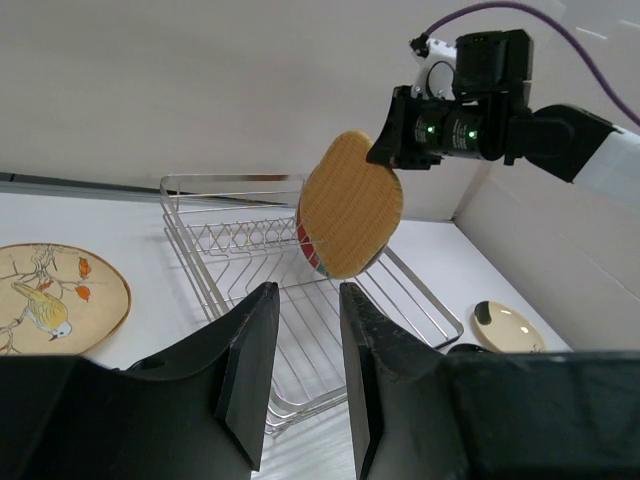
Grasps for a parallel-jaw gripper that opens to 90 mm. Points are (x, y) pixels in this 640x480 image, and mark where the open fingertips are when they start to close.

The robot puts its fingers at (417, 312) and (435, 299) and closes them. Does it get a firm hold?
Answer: Yes

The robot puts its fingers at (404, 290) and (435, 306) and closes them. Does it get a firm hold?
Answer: Yes

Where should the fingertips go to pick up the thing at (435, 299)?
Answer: [[410, 293], [440, 318]]

